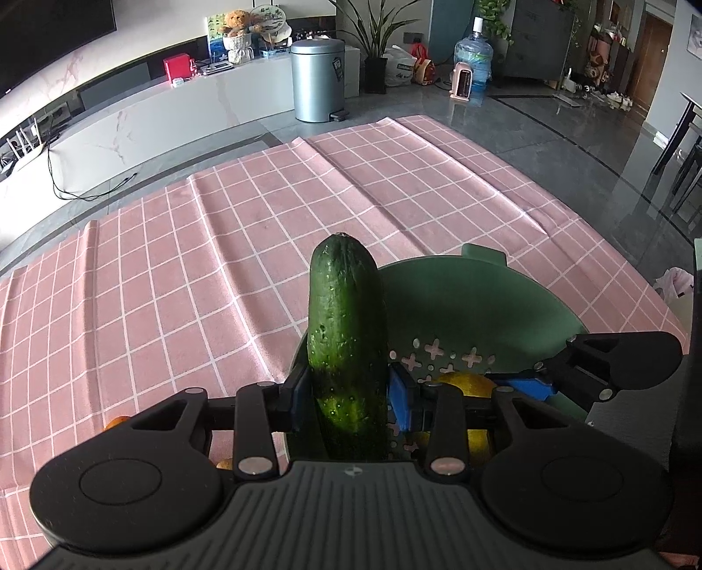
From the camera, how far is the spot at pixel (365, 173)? 0.406m.
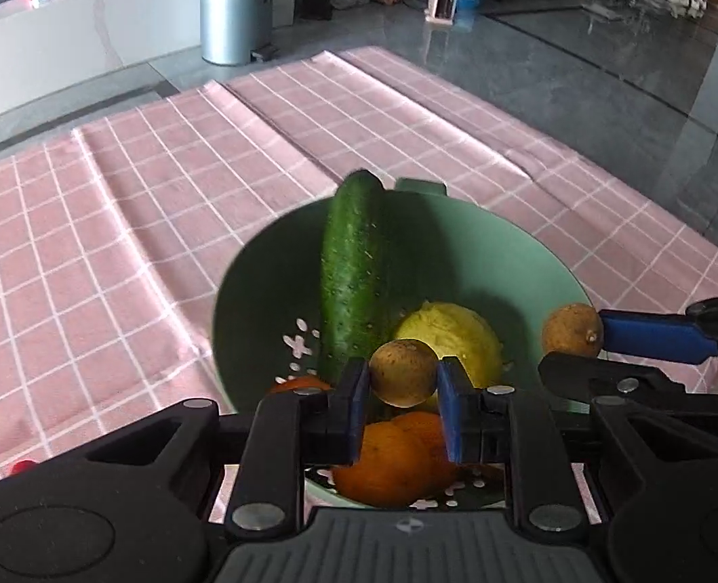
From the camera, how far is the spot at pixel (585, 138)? 1.404m.
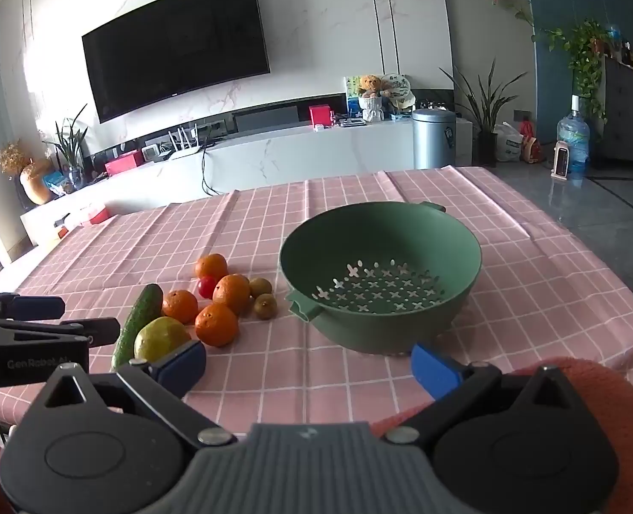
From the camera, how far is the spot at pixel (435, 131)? 1.501m.
